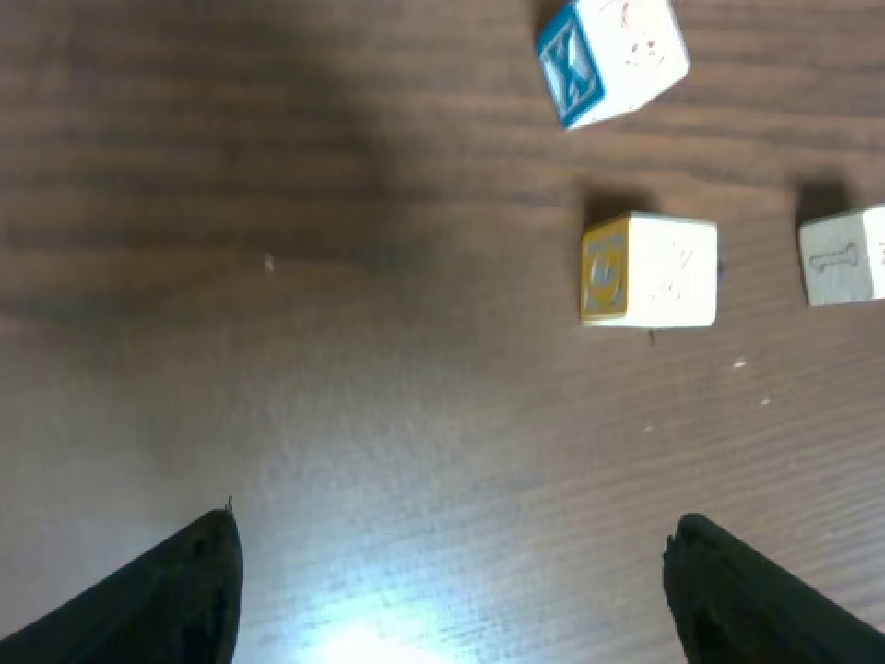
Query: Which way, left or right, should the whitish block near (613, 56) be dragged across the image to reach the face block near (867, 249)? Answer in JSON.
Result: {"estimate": "right"}
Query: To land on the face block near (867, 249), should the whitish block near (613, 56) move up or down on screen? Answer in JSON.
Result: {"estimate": "down"}
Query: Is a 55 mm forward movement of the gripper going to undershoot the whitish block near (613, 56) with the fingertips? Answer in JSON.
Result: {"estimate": true}
